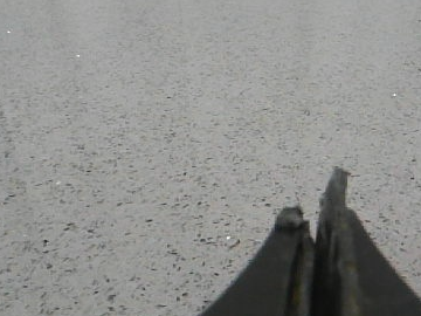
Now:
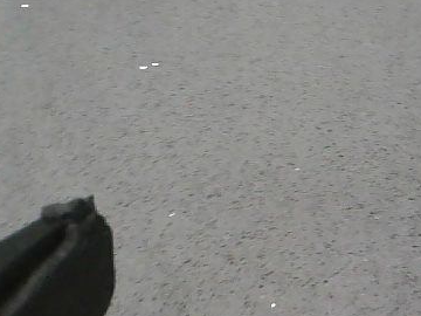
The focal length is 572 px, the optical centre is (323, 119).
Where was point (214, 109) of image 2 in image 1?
[293, 36]
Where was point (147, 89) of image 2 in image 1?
[231, 22]
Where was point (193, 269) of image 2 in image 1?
[265, 114]
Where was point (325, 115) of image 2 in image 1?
[401, 46]
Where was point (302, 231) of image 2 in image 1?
[375, 103]
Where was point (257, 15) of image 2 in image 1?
out of view
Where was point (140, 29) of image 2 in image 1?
out of view
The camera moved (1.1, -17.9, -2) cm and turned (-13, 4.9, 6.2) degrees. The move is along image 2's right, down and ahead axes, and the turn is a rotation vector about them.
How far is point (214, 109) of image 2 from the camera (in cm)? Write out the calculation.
Same point in image 1: (293, 36)
Lens distortion: small
Corrected for the turn = (293, 36) rotated by (13, -4.9, -6.2) degrees = (223, -98)
Disparity in y = -98 - 109 = -207 px
Pixels from centre = -98 - 119 = -217 px
Depth = (focal length * move down - pixels from centre * move ahead) / disparity = (572 * (-17.9) - (-217) * (-2)) / (-207) = (-10238.8 - 434) / (-207) = -10672.8 / (-207) = 51.6 cm
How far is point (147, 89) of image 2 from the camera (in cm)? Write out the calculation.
Same point in image 1: (231, 22)
Lens distortion: small
Corrected for the turn = (231, 22) rotated by (13, -4.9, -6.2) degrees = (154, -108)
Disparity in y = -108 - 89 = -197 px
Pixels from centre = -108 - 119 = -227 px
Depth = (focal length * move down - pixels from centre * move ahead) / disparity = (572 * (-17.9) - (-227) * (-2)) / (-197) = (-10238.8 - 454) / (-197) = -10692.8 / (-197) = 54.3 cm
